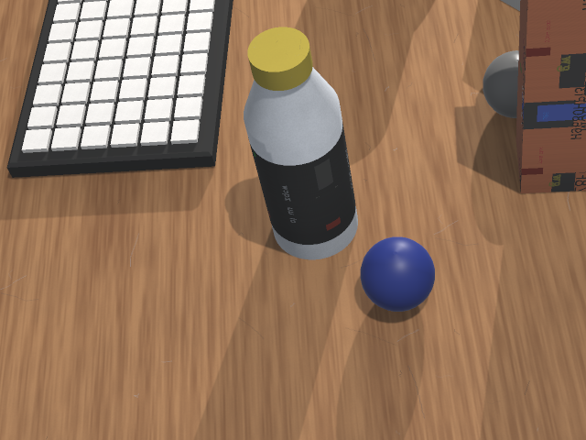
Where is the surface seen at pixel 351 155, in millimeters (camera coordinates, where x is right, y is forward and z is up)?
(35, 672, 39)

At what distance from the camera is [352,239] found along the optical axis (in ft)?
2.08

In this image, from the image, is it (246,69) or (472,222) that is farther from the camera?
(246,69)

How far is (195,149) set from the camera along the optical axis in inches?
26.51

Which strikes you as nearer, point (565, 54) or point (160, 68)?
point (565, 54)

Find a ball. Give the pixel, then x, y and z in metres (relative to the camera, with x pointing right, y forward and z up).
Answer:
[397,274], at (0.054, 0.573, -0.028)

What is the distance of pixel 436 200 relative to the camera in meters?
0.64

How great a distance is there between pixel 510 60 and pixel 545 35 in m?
0.11

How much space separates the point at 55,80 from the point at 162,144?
0.10 meters

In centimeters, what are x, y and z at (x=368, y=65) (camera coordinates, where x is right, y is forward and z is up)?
(4.9, 71.4, 9.9)

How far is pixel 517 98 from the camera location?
62.6cm

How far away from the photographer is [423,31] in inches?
28.54

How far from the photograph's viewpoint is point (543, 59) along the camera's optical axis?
0.55 meters

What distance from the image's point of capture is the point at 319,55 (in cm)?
72.5

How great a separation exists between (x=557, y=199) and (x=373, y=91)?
5.49 inches

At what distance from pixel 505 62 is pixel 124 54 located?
25.0cm

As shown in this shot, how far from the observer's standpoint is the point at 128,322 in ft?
2.04

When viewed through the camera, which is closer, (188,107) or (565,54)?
(565,54)
